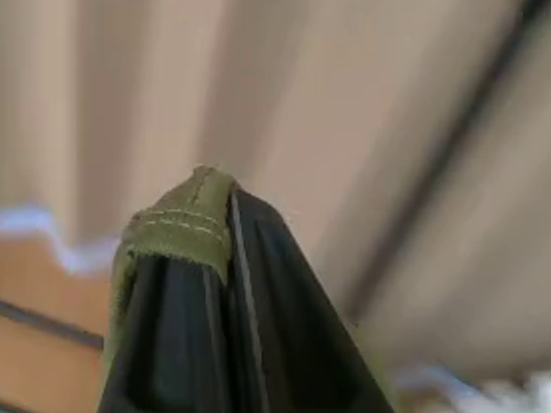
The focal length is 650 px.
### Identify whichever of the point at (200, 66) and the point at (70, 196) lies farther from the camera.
the point at (70, 196)

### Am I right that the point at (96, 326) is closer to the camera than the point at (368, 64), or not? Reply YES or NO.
NO

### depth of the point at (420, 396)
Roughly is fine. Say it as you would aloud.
one hundred eight centimetres

